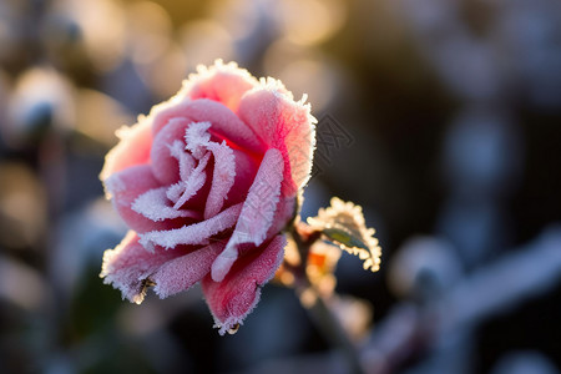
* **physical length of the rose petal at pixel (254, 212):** 32 millimetres
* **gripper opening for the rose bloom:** 56 millimetres
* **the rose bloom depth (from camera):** 242 millimetres
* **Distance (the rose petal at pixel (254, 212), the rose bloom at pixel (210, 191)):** 15 millimetres
